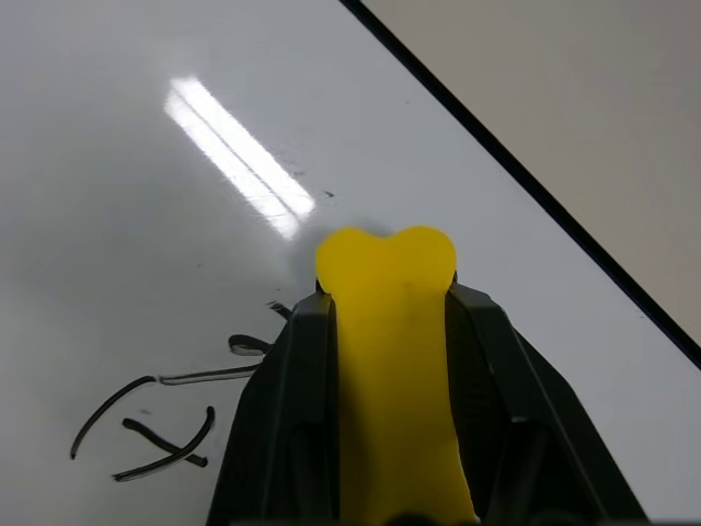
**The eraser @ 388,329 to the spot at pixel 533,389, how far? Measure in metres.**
0.031 metres

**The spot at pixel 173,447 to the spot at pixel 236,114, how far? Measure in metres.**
0.083 metres

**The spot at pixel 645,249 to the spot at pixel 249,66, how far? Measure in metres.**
0.118 metres

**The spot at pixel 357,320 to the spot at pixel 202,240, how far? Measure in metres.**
0.046 metres

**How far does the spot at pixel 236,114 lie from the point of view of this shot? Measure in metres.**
0.110 metres

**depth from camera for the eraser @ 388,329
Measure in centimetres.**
8.6 centimetres

